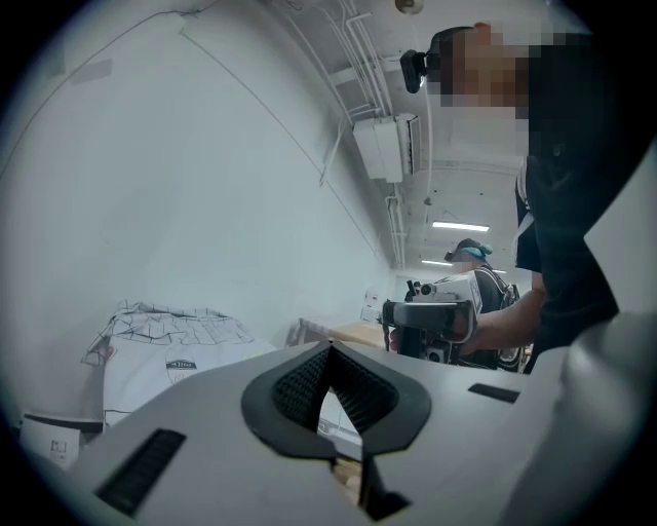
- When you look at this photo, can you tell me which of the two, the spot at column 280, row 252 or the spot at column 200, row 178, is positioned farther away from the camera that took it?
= spot at column 280, row 252
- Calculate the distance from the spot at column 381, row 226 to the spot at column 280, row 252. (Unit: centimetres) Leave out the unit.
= 323.4
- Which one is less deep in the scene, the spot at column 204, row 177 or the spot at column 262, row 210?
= spot at column 204, row 177
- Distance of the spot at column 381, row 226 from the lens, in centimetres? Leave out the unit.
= 374.7
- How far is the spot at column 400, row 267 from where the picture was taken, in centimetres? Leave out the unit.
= 565.3
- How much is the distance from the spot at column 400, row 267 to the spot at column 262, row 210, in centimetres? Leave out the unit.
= 574.8
